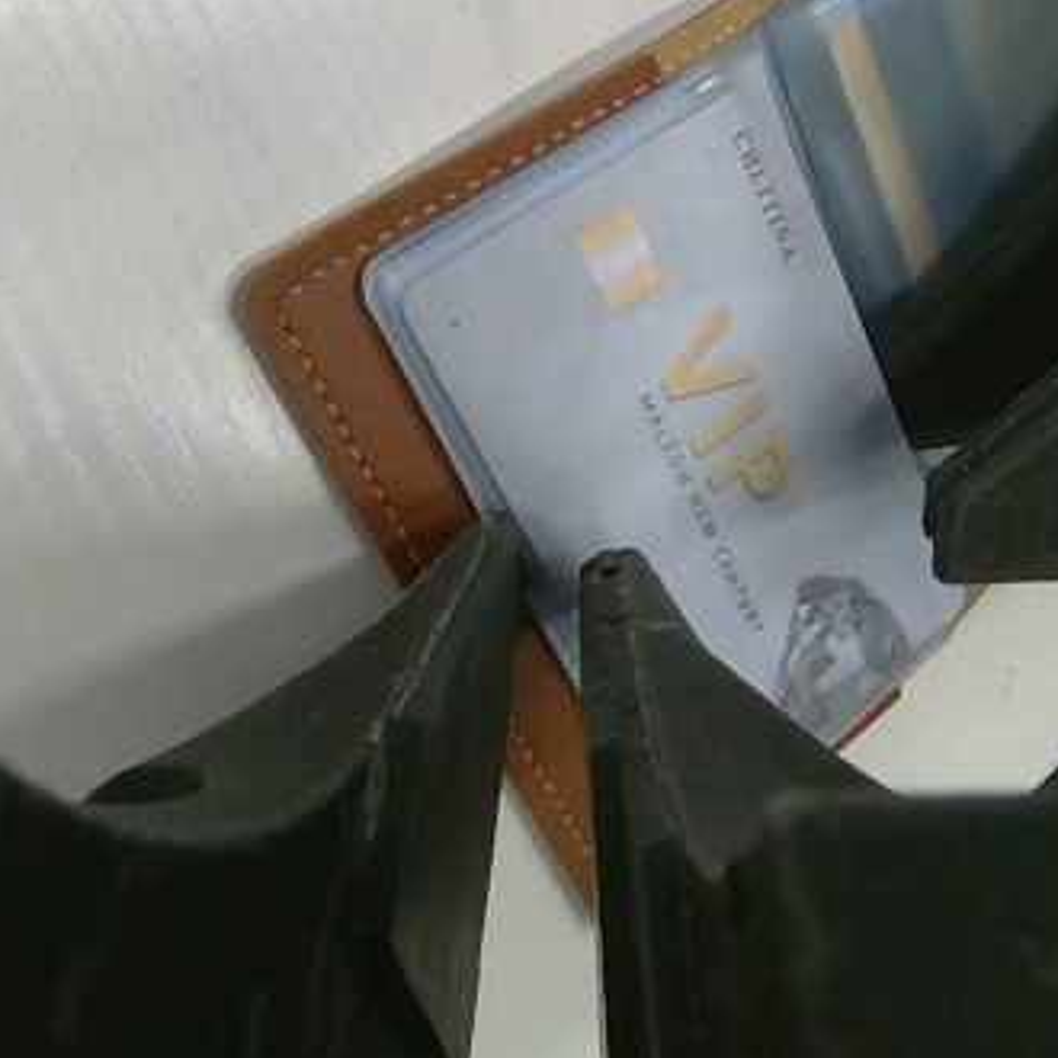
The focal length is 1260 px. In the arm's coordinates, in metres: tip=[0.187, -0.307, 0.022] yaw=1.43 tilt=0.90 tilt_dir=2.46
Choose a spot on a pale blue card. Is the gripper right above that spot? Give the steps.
Pale blue card: at (681, 408)
Where the gripper would land: (527, 573)
Offset right in the picture ≈ 0.021 m
Offset up in the picture ≈ 0.018 m
Picture right, in the arm's axes = (cos(yaw), sin(yaw)) = (cos(1.43), sin(1.43)) = (0.140, 0.990)
Picture up, in the arm's axes = (-sin(yaw), cos(yaw)) = (-0.990, 0.140)
Move = offset right × picture right + offset up × picture up = 0.021 × (0.140, 0.990) + 0.018 × (-0.990, 0.140) = (-0.015, 0.023) m
Target = tip + move = (0.187, -0.307) + (-0.015, 0.023) = (0.172, -0.284) m
Distance to move = √((-0.015)² + 0.023²) = 0.027 m
Lined up (within 0.02 m)? 0.027 ≥ 0.02, so no
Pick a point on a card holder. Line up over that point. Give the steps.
Card holder: at (344, 325)
Where the gripper would land: (527, 573)
Offset right in the picture ≈ -0.021 m
Offset up in the picture ≈ 0.030 m
Picture right, in the arm's axes = (cos(yaw), sin(yaw)) = (cos(1.43), sin(1.43)) = (0.140, 0.990)
Picture up, in the arm's axes = (-sin(yaw), cos(yaw)) = (-0.990, 0.140)
Move = offset right × picture right + offset up × picture up = -0.021 × (0.140, 0.990) + 0.030 × (-0.990, 0.140) = (-0.033, -0.017) m
Target = tip + move = (0.187, -0.307) + (-0.033, -0.017) = (0.154, -0.324) m
Distance to move = √((-0.033)² + (-0.017)²) = 0.037 m
Lined up before moving (within 0.02 m)? 0.037 ≥ 0.02, so no
